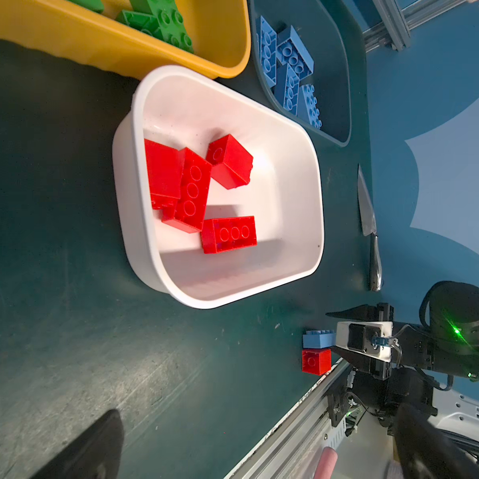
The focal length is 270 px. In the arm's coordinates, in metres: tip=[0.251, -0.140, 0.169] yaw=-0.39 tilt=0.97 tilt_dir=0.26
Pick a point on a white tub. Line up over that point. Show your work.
White tub: pixel (188, 110)
Going straight down, the gripper lands at: (88, 347)
Error right in the image ≈ 0.058 m
Error up in the image ≈ 0.180 m
Image right, in the arm's axes = (cos(yaw), sin(yaw)) = (cos(-0.39), sin(-0.39)) = (0.925, -0.380)
Image up, in the arm's axes = (-sin(yaw), cos(yaw)) = (0.380, 0.925)
Move = error right * image right + error up * image up = 0.058 * (0.925, -0.380) + 0.180 * (0.380, 0.925) = (0.122, 0.144) m
Target = tip + move = (0.251, -0.140) + (0.122, 0.144) = (0.373, 0.004) m
Distance to move = sqrt(0.122^2 + 0.144^2) = 0.189 m
Already lined up (within 0.02 m)? 0.189 >= 0.02, so no
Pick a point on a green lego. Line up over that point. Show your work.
Green lego: pixel (169, 22)
Going straight down, the gripper lands at: (88, 347)
Error right in the image ≈ 0.040 m
Error up in the image ≈ 0.242 m
Image right, in the arm's axes = (cos(yaw), sin(yaw)) = (cos(-0.39), sin(-0.39)) = (0.925, -0.380)
Image up, in the arm's axes = (-sin(yaw), cos(yaw)) = (0.380, 0.925)
Move = error right * image right + error up * image up = 0.040 * (0.925, -0.380) + 0.242 * (0.380, 0.925) = (0.129, 0.209) m
Target = tip + move = (0.251, -0.140) + (0.129, 0.209) = (0.380, 0.069) m
Distance to move = sqrt(0.129^2 + 0.209^2) = 0.246 m
Already lined up (within 0.02 m)? 0.246 >= 0.02, so no
